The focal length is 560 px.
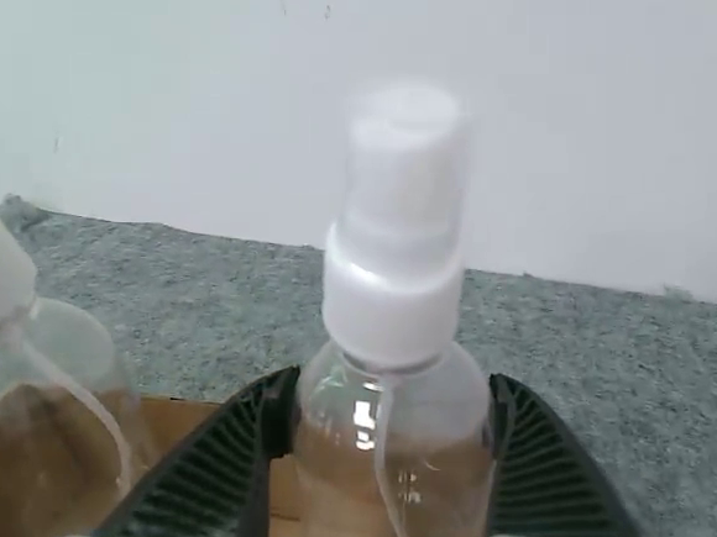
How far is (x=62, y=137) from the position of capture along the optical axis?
35.3 centimetres

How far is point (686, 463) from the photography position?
188mm

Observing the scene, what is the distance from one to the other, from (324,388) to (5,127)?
1.155 feet

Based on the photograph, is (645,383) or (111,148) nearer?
(645,383)

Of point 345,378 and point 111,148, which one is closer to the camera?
point 345,378

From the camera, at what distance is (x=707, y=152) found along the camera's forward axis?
8.81 inches

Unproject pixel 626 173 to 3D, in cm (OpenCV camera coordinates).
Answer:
(11.7, -4.2, 24.0)

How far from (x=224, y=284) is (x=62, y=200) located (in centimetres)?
15.9

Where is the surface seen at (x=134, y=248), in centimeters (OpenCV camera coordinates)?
(-13.5, -1.2, 34.2)

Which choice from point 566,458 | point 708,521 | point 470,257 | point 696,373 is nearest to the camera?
point 566,458

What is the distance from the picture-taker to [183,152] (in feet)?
1.064

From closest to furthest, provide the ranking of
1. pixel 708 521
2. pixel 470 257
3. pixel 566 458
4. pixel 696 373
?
pixel 566 458, pixel 708 521, pixel 696 373, pixel 470 257

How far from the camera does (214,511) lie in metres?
0.086

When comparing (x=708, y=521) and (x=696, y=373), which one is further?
(x=696, y=373)

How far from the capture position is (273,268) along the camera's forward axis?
312mm

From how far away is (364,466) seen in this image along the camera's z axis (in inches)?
4.42

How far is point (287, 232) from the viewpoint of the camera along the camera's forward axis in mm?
328

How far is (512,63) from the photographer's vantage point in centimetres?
23.3

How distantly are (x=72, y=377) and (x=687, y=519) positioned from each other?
18.3cm

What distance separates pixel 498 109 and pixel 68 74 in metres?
0.242

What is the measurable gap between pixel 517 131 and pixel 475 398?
6.45 inches

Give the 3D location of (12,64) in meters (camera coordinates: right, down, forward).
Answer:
(-0.202, -0.119, 0.335)

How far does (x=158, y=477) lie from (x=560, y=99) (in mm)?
213
